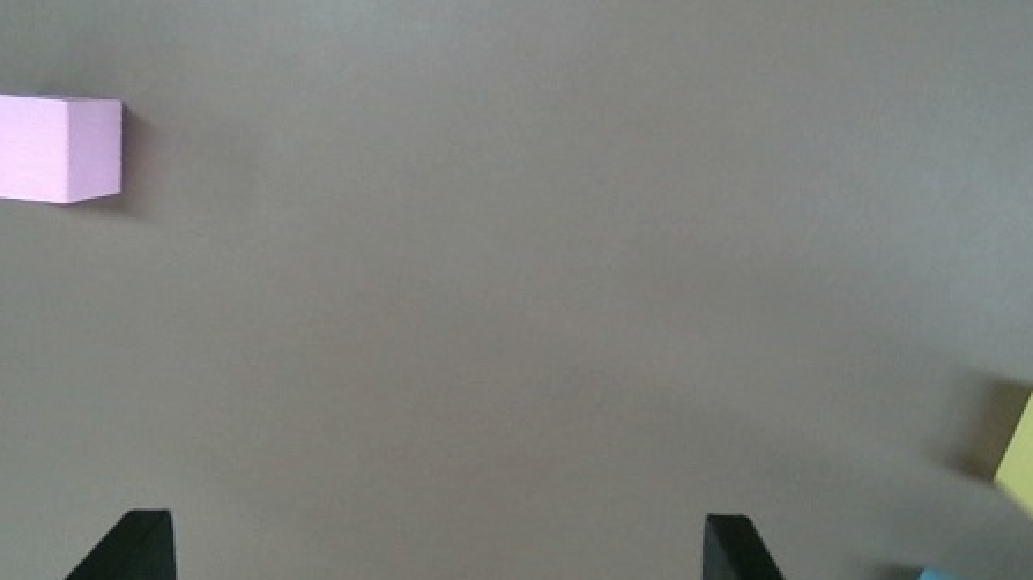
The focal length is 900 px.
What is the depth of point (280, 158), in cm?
55.9
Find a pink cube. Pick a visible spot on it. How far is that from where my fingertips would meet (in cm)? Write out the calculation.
Where the fingertips would meet: at (438, 565), depth: about 16.4 cm
Pink cube: at (38, 149), depth: about 51.2 cm
Forward = object depth - fingertip depth = 51.2 - 16.4 = 34.8 cm
Right of the fingertips: about -25.2 cm
Down from the fingertips: about -10.7 cm
Straight-line distance = sqrt(forward^2 + right^2 + down^2) = sqrt(34.8^2 + (-25.2)^2 + (-10.7)^2) = 44.3 cm
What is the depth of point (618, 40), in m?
0.525
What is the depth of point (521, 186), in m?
0.543
